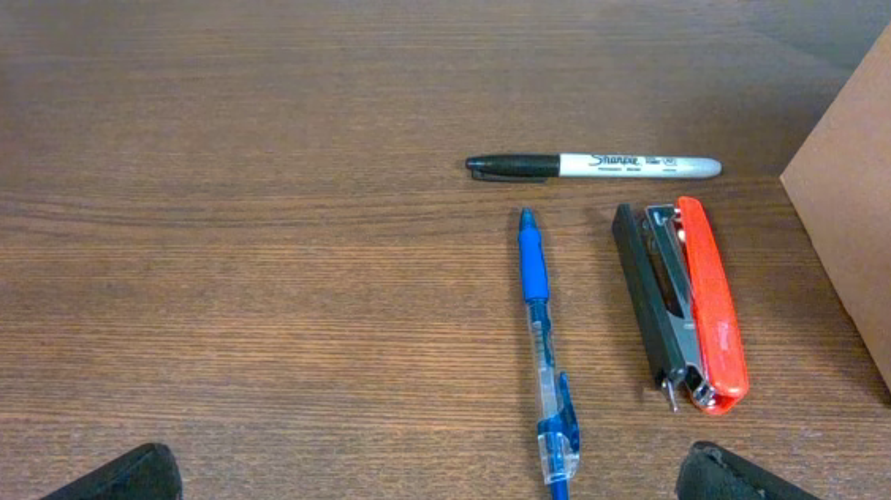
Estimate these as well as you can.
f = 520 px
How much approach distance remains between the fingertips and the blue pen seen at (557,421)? Still 3 inches.
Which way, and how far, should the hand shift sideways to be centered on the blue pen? 2 inches right, more or less.
